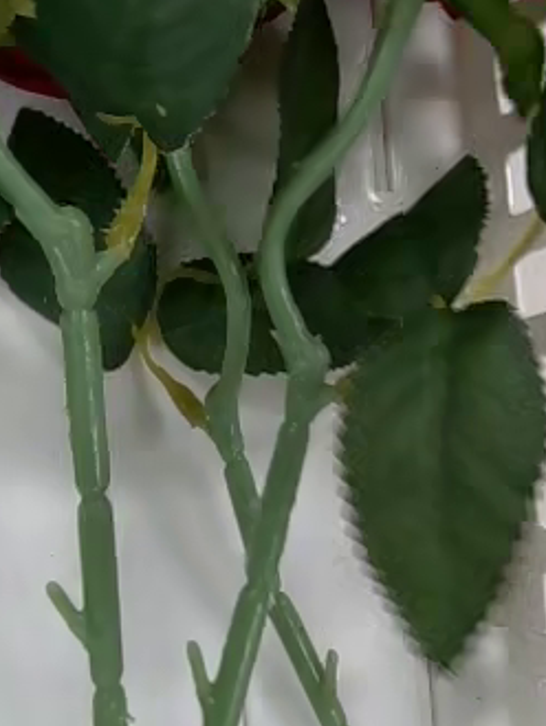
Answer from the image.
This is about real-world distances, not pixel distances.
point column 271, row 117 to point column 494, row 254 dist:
64 mm
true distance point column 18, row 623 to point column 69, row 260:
83 mm
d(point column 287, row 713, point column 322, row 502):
49 mm
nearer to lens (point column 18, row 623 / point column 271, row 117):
point column 18, row 623
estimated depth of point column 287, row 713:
190 mm
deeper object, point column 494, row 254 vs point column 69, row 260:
point column 494, row 254
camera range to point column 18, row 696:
170 mm
